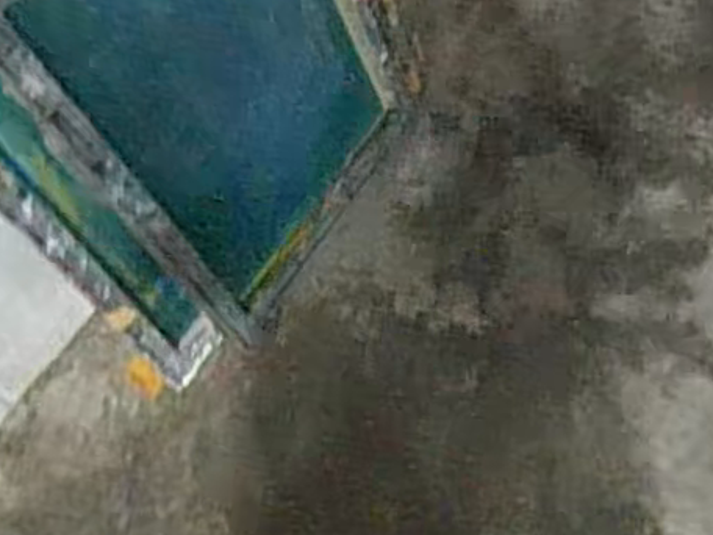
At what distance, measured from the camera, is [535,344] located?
144.4cm

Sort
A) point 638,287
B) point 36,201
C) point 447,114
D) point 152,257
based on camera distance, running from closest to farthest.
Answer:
point 36,201
point 152,257
point 638,287
point 447,114

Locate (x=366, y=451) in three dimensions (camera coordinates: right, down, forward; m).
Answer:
(0.015, 0.253, 1.420)

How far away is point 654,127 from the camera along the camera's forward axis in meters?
1.57

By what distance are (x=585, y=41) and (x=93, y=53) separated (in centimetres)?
87.1

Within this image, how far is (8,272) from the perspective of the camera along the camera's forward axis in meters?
1.33

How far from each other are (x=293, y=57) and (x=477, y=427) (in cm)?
56.5

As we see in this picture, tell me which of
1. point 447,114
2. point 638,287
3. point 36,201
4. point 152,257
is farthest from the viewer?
point 447,114

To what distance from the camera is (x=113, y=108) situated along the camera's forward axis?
3.828ft

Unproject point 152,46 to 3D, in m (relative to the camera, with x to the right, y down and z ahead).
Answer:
(-0.236, -0.257, 1.183)

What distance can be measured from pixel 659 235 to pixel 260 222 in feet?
1.92

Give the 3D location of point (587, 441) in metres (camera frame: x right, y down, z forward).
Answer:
(0.312, 0.235, 1.380)

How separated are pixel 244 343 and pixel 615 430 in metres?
0.53

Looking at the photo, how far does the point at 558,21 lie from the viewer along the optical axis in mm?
1690

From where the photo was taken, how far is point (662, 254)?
1.48 meters

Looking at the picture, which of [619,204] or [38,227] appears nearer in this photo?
[38,227]

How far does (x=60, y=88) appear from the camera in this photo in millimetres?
1091

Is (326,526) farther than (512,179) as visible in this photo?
No

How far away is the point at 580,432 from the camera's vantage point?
1.39 metres

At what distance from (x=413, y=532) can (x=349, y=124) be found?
572mm

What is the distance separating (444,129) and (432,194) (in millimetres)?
126

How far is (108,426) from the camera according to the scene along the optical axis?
1.46 m

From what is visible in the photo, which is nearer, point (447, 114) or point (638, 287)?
point (638, 287)
